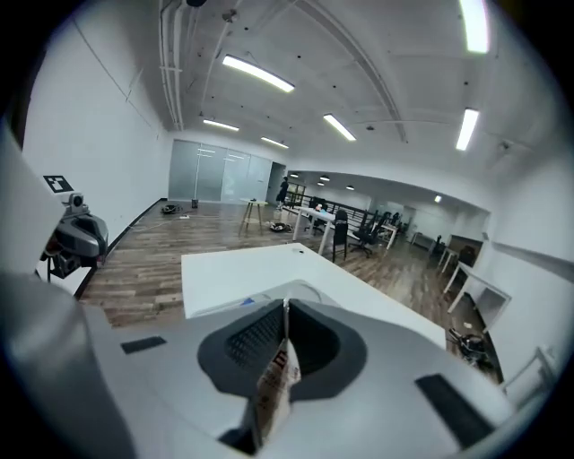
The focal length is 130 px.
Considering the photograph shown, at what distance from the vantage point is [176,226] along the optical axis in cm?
226.4

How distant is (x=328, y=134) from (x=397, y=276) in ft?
16.430

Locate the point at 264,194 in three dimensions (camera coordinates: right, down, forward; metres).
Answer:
(-1.096, -1.733, 6.046)

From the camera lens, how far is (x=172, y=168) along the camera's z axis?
3.670m

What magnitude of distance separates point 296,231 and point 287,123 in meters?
4.226

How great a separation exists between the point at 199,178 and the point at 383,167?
6.231m

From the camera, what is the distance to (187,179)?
4142mm

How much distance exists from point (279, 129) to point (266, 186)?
253.7cm

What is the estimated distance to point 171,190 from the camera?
12.806ft

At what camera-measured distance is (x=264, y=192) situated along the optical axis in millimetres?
6022

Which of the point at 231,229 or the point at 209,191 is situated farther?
the point at 209,191

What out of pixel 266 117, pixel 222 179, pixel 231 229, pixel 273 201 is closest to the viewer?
pixel 231 229

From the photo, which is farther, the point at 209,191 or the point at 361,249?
the point at 209,191

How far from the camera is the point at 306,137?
5063 millimetres

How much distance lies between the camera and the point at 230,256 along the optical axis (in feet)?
1.652

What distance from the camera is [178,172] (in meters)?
3.856

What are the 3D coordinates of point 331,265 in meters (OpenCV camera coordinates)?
(0.202, 0.159, 0.604)
